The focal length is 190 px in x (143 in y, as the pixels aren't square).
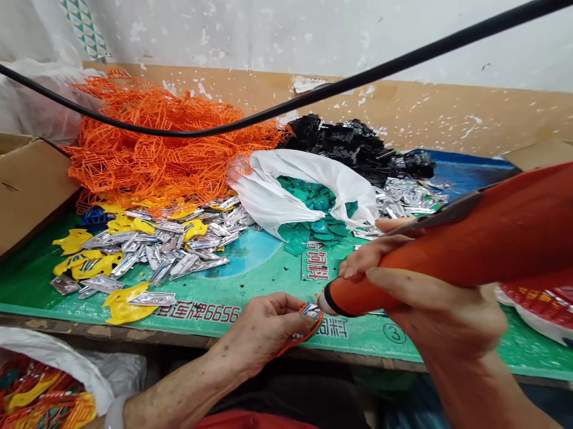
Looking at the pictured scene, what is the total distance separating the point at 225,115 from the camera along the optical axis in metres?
0.51

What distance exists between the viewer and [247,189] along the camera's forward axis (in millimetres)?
448

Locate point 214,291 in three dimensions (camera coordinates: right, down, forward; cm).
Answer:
(-12.0, 16.9, 30.1)

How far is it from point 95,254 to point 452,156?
128.6 cm

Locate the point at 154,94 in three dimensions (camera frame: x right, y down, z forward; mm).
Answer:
(-297, -361, 411)

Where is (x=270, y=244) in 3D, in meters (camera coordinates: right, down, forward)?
(-0.035, 0.085, 0.400)

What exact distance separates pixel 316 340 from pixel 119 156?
606 millimetres

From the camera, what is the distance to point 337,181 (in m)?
0.44

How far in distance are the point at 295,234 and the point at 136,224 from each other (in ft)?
1.07

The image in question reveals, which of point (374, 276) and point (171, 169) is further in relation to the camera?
point (171, 169)

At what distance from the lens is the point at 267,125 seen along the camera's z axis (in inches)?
25.36

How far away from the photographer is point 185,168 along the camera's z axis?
0.46 meters

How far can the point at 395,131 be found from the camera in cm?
79.8

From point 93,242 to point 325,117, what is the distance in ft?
2.86

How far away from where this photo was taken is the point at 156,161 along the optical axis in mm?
415

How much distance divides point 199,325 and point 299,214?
289 millimetres

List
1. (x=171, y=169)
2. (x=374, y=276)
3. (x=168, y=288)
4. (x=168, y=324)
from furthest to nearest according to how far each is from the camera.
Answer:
(x=171, y=169), (x=168, y=288), (x=168, y=324), (x=374, y=276)

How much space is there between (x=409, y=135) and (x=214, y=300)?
3.283 ft

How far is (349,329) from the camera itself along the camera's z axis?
280mm

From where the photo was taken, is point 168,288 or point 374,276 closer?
point 374,276

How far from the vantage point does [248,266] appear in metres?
0.35

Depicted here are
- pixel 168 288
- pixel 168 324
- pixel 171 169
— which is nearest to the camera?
pixel 168 324

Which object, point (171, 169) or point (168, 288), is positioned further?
point (171, 169)
